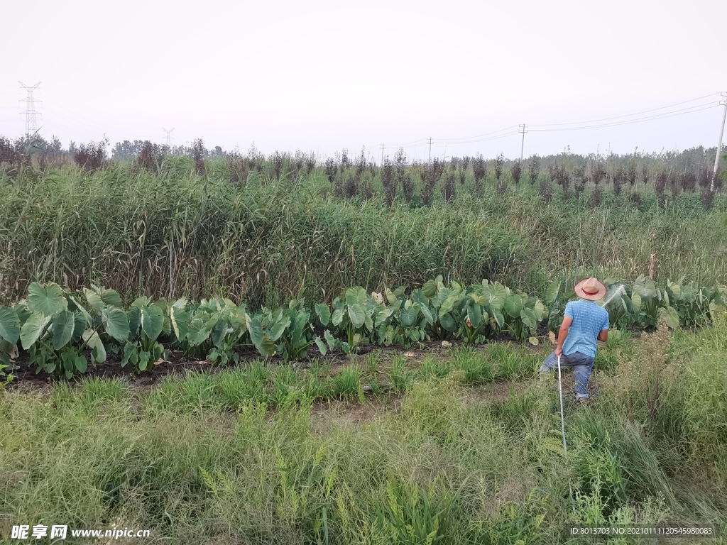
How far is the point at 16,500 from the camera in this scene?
2436mm

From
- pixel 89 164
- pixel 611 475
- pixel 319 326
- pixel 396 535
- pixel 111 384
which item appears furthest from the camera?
pixel 89 164

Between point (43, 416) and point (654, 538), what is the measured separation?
3.48 meters

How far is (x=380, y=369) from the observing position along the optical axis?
4.72 metres

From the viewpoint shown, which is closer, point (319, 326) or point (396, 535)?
point (396, 535)

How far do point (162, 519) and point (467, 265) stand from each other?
546 centimetres

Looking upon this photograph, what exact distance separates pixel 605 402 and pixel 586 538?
4.78 ft

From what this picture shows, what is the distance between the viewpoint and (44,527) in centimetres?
232

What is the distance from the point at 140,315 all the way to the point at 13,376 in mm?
1044

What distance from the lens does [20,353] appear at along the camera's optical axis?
4.48 m

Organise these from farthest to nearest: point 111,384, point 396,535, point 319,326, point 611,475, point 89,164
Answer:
point 89,164 > point 319,326 > point 111,384 > point 611,475 > point 396,535

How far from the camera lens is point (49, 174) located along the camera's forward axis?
22.4 ft

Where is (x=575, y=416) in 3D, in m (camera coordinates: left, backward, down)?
(-1.43, -3.57, 0.98)

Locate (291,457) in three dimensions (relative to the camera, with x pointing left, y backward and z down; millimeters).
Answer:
(400, -2930, 1028)

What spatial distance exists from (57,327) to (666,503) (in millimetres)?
4357

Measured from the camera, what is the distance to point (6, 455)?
270 centimetres

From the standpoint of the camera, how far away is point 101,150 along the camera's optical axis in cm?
1132

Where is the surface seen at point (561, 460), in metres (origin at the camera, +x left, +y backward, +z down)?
(-1.16, -3.08, 1.10)

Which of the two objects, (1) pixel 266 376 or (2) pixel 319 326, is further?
(2) pixel 319 326

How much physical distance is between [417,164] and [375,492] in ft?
63.7

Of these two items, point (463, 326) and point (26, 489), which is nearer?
point (26, 489)

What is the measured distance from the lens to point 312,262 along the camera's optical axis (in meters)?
6.53

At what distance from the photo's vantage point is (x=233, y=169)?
1062 cm
